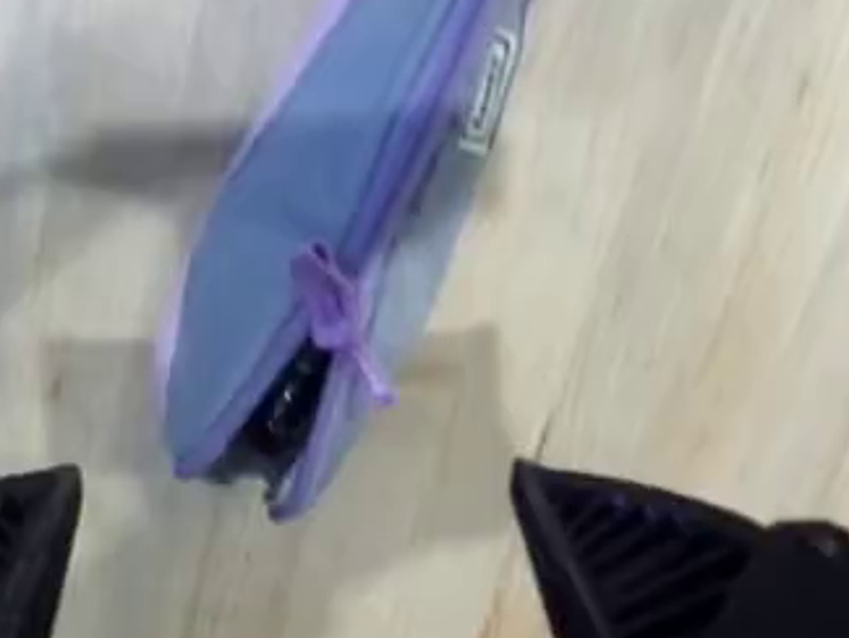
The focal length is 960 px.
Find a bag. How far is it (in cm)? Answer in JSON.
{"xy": [335, 223], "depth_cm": 29.5}
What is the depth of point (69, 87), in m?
0.365
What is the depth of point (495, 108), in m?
0.332
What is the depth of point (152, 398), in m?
0.405
